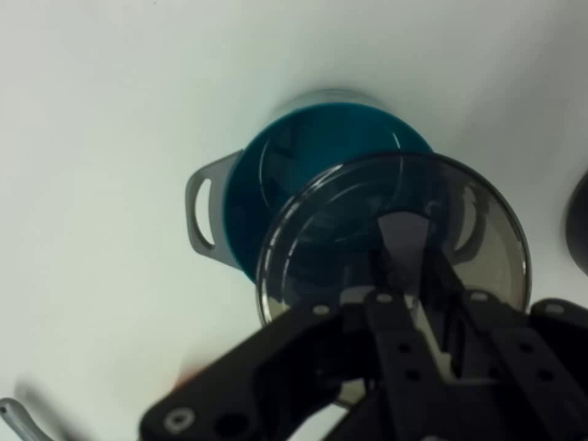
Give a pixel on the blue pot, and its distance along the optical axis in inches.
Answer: (306, 141), 11.2 in
